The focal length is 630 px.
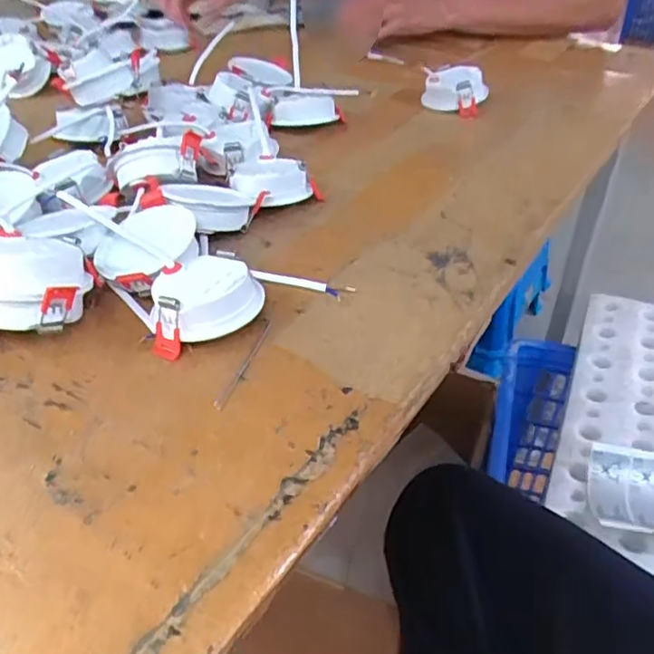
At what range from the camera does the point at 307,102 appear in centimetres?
63.0

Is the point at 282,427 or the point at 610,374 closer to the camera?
the point at 282,427

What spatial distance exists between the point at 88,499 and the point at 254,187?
28.2cm

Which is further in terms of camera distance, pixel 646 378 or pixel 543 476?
pixel 543 476

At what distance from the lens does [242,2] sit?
109.7cm

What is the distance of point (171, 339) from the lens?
1.248ft

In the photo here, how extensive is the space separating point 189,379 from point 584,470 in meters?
0.537

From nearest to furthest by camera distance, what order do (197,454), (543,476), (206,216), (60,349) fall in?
1. (197,454)
2. (60,349)
3. (206,216)
4. (543,476)

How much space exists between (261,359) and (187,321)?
0.049m

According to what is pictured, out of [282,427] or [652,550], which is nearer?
[282,427]

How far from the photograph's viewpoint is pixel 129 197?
49.9cm

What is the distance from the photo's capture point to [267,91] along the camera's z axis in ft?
2.144

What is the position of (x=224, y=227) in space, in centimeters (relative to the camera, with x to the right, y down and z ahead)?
(-7.4, -7.2, 45.8)

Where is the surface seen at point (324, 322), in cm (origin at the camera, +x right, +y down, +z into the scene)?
(-0.1, -0.3, 40.7)

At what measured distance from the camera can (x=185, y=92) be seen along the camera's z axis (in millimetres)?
647

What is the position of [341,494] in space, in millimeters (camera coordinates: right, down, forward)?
(7, 81, 308)

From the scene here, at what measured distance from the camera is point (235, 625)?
0.836 ft

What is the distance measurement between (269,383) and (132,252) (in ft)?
0.484

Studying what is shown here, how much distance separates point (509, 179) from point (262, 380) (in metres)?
0.331

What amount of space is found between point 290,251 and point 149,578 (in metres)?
0.265

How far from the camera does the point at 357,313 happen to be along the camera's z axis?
414 mm

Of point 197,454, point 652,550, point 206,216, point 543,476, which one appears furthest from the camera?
point 543,476

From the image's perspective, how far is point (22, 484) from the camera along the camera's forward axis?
0.988 feet
